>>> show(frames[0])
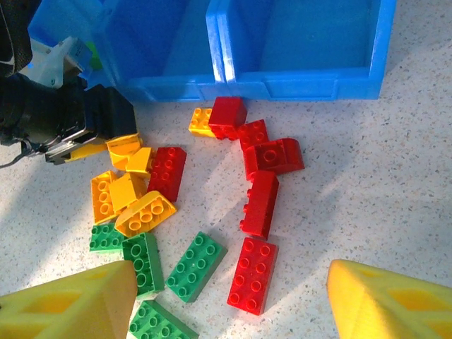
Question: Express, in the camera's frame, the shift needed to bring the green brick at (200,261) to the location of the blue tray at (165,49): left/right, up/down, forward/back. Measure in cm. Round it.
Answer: left: 7 cm, up: 27 cm and forward: 15 cm

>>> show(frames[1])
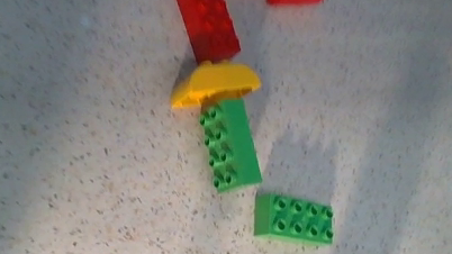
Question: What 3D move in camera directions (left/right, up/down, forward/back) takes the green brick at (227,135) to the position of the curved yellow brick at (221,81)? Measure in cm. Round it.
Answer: left: 0 cm, up: 4 cm and forward: 0 cm

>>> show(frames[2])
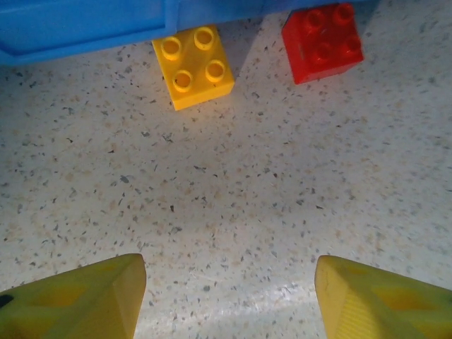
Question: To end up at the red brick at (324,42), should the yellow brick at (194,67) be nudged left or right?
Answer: right

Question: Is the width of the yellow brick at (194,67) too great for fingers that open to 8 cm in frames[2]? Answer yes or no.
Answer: no

